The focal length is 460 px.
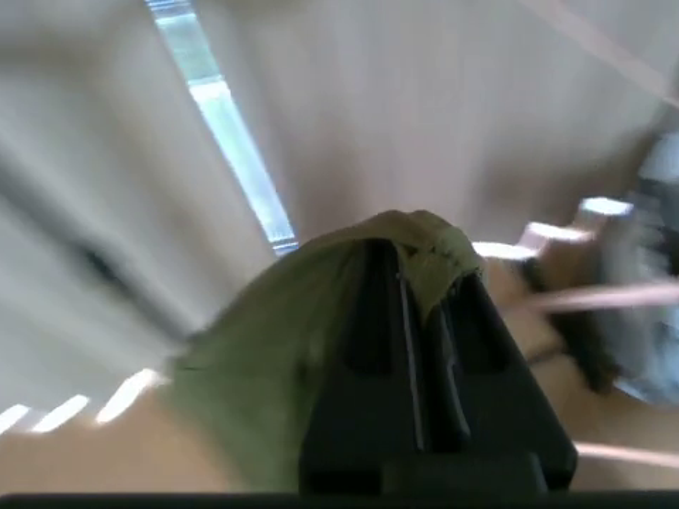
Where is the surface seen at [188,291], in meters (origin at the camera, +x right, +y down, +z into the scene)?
(-0.306, 0.077, 0.963)

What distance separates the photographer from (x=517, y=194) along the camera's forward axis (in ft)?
3.351

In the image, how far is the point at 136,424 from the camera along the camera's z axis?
3.887ft

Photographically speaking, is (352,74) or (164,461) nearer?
(352,74)

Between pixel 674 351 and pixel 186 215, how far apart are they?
0.788 metres

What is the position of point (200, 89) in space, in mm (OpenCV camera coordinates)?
(-180, -215, 612)

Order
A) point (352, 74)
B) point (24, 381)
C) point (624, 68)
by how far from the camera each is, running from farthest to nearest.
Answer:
point (24, 381) > point (624, 68) > point (352, 74)

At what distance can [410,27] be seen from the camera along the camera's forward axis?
2.054 ft

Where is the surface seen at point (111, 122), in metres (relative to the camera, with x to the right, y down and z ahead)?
(-0.297, -0.173, 0.620)

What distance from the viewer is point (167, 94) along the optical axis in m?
0.606

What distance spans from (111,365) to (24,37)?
0.830 m

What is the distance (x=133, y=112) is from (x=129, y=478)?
0.909 meters

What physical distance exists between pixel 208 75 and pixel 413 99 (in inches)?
12.39

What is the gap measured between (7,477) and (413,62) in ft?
4.364

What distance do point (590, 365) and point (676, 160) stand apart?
1.640 ft

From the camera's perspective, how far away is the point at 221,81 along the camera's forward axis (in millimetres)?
608

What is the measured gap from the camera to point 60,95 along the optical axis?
0.566 m

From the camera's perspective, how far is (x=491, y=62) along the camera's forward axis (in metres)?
0.702

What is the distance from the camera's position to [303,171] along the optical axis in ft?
2.600

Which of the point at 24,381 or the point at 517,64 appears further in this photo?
the point at 24,381

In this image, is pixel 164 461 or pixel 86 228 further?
pixel 164 461

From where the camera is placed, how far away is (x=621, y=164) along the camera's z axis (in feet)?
3.343

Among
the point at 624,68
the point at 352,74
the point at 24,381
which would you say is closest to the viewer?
the point at 352,74
